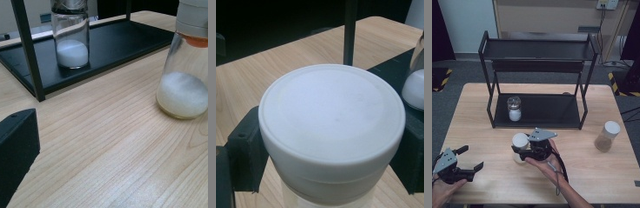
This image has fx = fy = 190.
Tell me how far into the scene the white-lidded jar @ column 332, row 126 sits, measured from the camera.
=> In camera coordinates, the white-lidded jar @ column 332, row 126 has a depth of 7.1 cm.
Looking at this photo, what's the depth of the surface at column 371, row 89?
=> Measured from the camera, the surface at column 371, row 89 is 8.5 cm away.
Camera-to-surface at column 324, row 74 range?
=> The depth of the surface at column 324, row 74 is 9.3 cm.
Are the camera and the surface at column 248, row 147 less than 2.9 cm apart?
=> nope
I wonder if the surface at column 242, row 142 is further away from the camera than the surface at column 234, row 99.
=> nope
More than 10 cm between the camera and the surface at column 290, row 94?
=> nope
